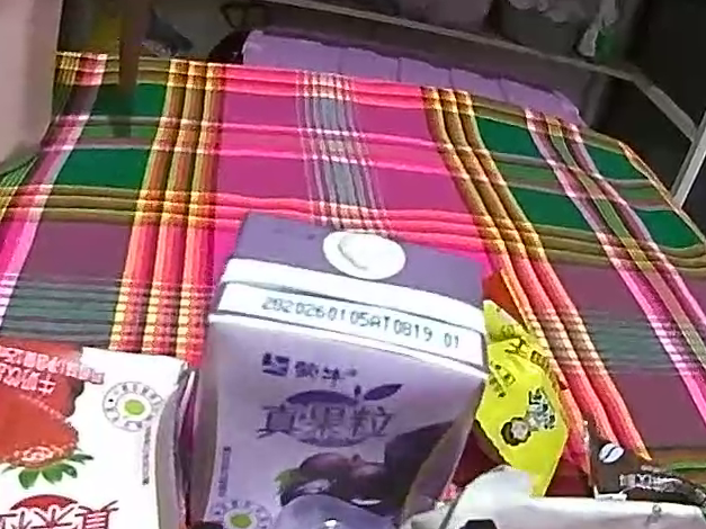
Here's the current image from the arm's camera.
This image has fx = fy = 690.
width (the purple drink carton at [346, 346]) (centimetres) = 5
